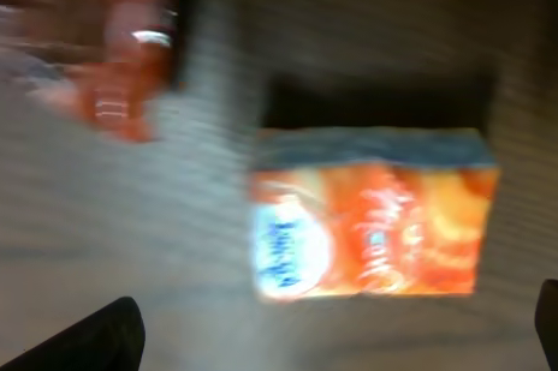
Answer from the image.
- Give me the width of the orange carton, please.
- About 65 mm.
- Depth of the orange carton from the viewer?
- About 106 mm.
